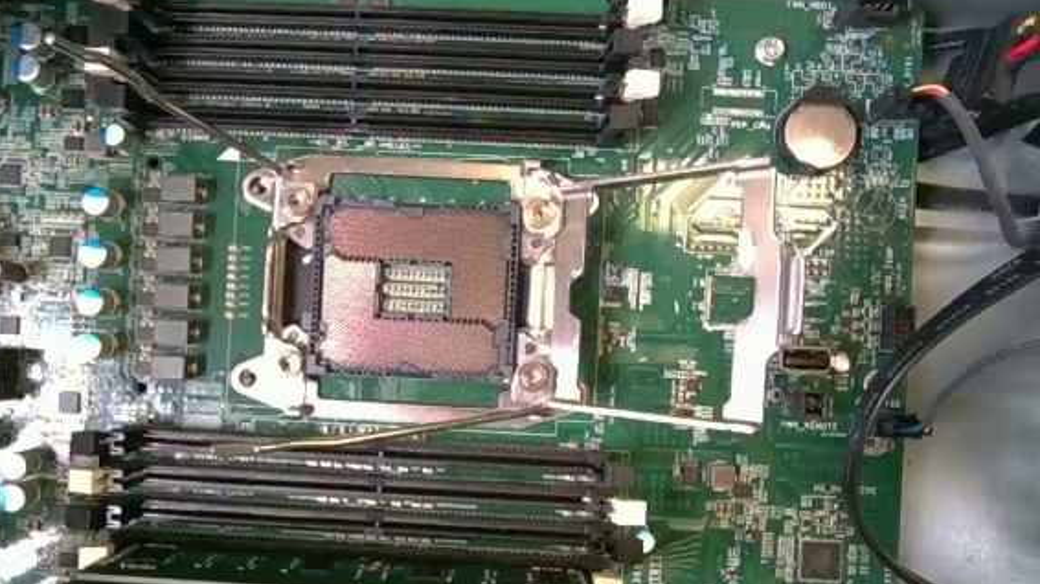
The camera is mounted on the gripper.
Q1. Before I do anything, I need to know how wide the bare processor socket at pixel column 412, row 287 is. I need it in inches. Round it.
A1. 2 inches

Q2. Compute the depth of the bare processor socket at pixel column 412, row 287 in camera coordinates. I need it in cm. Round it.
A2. 21 centimetres

